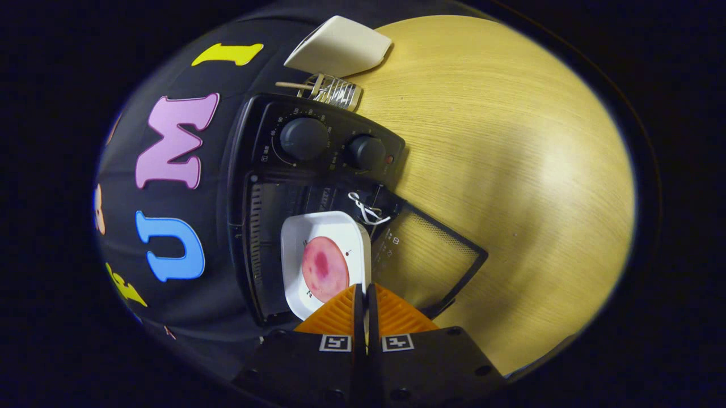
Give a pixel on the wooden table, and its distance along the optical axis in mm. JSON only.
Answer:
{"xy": [510, 169], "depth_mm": 142}

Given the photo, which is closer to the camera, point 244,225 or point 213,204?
point 244,225

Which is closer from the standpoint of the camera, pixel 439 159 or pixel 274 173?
pixel 274 173

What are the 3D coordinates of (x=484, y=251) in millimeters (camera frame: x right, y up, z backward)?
(124, -49, -167)

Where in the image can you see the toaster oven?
(266, 226)

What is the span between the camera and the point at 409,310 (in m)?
0.099

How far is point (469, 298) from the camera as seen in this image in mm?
176

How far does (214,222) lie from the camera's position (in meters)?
0.497

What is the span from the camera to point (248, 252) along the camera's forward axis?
5.62 inches

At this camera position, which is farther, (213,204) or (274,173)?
(213,204)

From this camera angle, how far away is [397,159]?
0.213 metres

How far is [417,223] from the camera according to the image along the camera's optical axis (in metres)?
0.229

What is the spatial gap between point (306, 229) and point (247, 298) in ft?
0.416

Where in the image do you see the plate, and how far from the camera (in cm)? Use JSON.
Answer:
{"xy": [342, 226], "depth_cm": 18.1}

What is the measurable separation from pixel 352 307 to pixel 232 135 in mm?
642

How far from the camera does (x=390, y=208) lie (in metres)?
0.203

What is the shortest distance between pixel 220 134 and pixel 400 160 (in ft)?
1.888

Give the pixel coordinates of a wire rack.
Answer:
[334, 90]

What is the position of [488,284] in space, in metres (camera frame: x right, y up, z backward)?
(0.135, -0.094, -0.163)

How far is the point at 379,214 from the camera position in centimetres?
19.4

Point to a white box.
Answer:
(340, 45)

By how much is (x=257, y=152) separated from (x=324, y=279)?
16.0 cm
